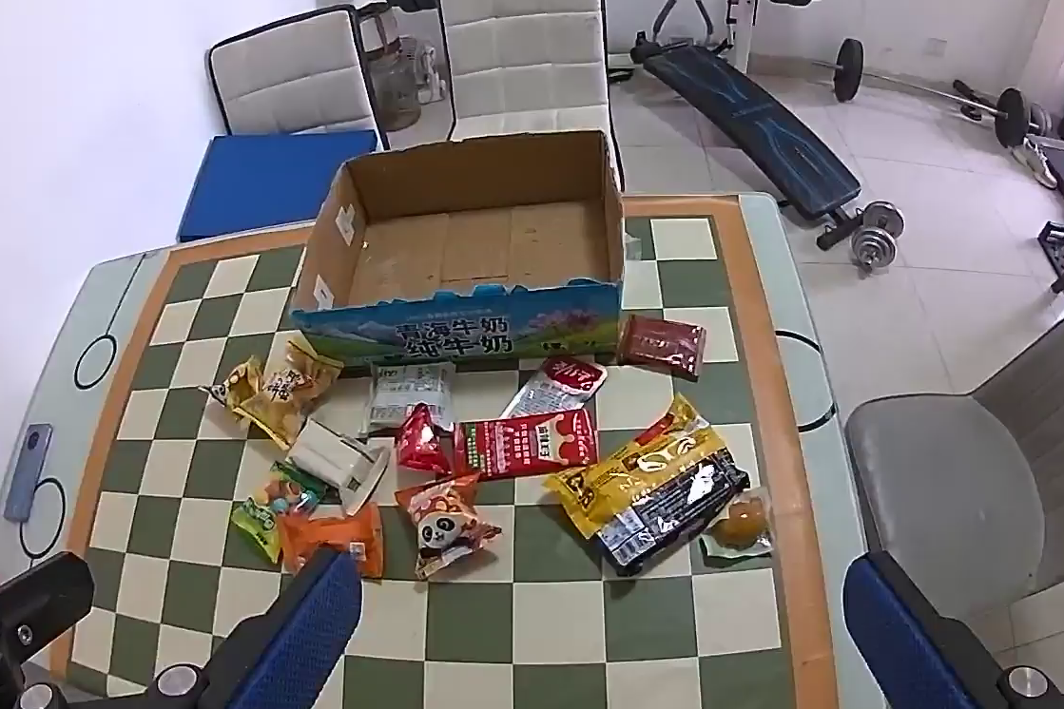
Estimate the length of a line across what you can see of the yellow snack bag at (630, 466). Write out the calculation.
Actual size ≈ 15.0 cm
Edges: (565, 510), (702, 418)
Apparent size = √((702 - 565)² + (510 - 418)²) = 165 px
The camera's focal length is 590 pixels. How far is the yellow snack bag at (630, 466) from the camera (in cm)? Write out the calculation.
Depth = focal length · actual size / apparent size = 590 · 15.0 / 165 = 53.6 cm
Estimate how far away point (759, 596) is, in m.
0.478
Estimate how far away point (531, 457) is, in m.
0.543
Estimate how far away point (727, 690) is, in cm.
43.6
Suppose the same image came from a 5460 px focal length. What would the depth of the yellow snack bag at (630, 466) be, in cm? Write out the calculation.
Depth = focal length · actual size / apparent size = 5460 · 15.0 / 165 = 496.4 cm
